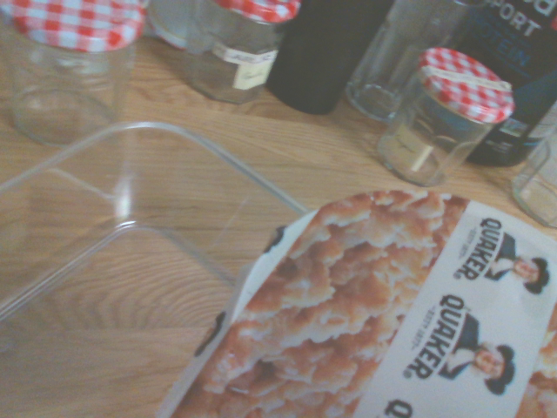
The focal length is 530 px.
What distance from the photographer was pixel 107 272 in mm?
310

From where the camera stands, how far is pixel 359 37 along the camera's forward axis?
436 mm

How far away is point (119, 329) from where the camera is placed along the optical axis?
0.955ft

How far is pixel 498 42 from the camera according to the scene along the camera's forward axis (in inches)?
17.73

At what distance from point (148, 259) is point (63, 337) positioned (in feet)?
0.22

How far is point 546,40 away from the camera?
429 mm

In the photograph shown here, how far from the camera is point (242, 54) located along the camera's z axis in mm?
418

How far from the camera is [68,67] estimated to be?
0.32 m

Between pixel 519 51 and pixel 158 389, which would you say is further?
pixel 519 51

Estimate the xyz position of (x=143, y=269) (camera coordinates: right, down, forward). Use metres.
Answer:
(-0.081, 0.036, 0.319)

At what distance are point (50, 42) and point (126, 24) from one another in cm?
4.5

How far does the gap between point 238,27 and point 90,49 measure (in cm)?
12.8

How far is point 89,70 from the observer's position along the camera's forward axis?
32.5cm

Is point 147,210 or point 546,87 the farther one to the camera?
point 546,87

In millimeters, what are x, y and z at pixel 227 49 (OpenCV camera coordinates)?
(-39, -126, 414)

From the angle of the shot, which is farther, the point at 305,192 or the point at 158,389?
the point at 305,192

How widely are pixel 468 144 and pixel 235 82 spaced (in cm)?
20.0
